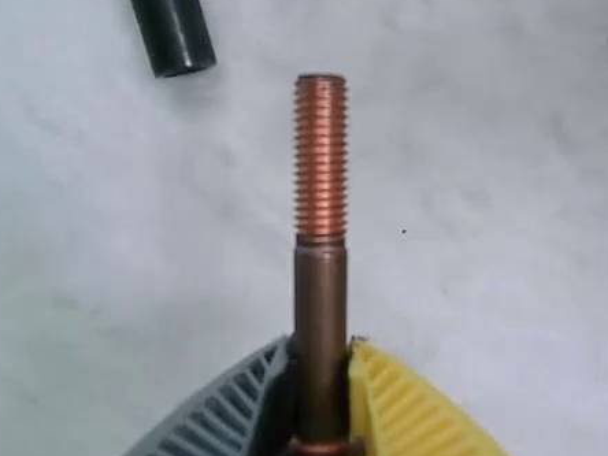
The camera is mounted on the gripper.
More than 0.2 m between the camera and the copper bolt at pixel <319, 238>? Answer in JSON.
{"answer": false}

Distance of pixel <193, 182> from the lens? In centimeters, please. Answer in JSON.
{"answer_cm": 19.9}

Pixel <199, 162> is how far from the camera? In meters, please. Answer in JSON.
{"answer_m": 0.197}

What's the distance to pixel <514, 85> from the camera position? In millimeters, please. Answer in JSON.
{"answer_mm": 173}

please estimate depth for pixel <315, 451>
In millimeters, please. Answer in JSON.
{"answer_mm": 115}

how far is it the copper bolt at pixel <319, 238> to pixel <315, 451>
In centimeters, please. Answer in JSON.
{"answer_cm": 4.0}

